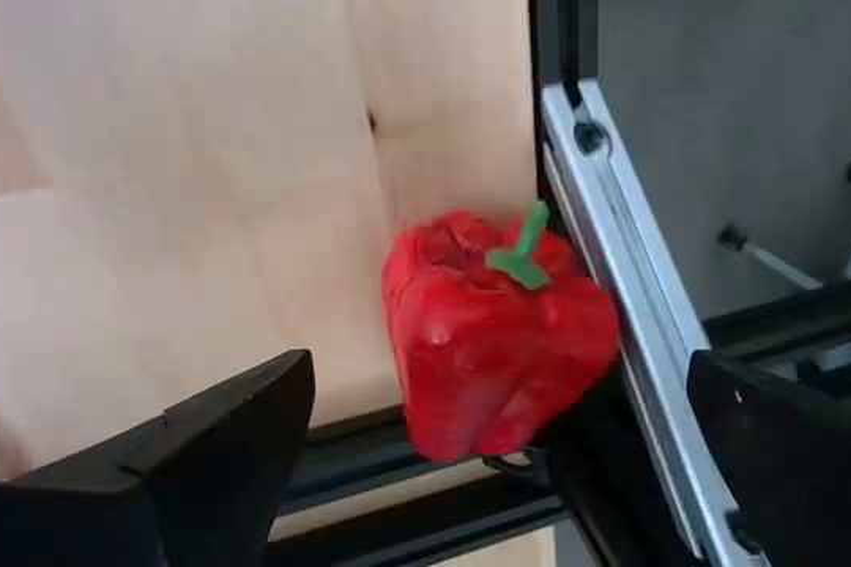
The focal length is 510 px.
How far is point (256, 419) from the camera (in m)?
0.082
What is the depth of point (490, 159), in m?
0.176
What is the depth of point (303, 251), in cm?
17.2
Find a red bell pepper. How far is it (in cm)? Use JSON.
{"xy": [489, 337], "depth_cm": 14.2}
